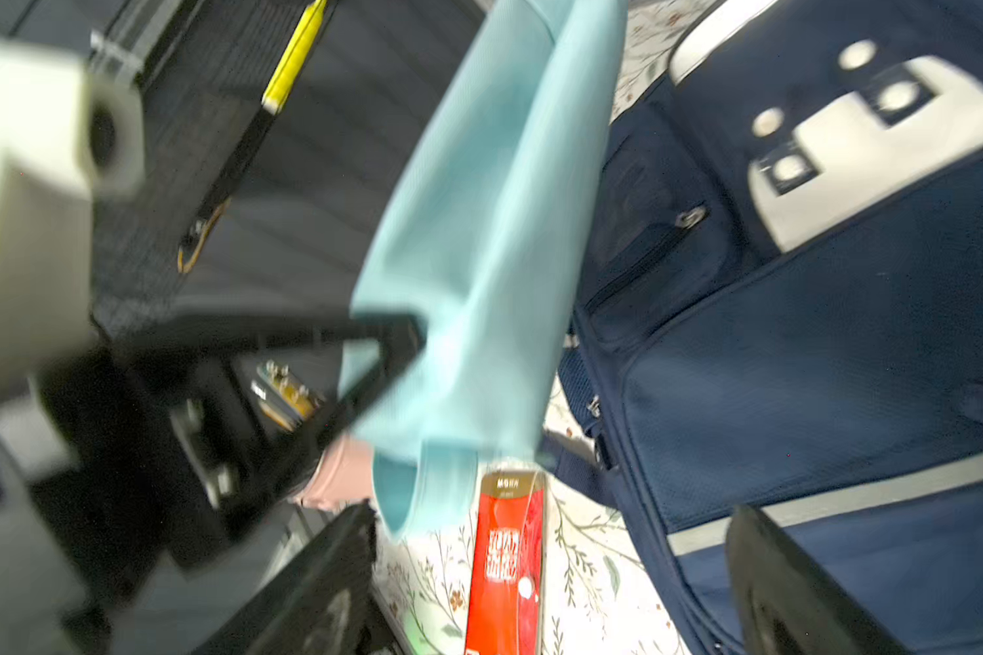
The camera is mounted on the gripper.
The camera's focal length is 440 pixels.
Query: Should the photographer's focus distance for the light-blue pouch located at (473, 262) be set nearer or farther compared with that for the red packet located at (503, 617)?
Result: nearer
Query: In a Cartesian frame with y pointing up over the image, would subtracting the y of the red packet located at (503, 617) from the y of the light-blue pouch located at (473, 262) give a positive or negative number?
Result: positive
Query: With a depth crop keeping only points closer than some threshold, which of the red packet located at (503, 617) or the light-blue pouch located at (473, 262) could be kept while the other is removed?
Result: the light-blue pouch
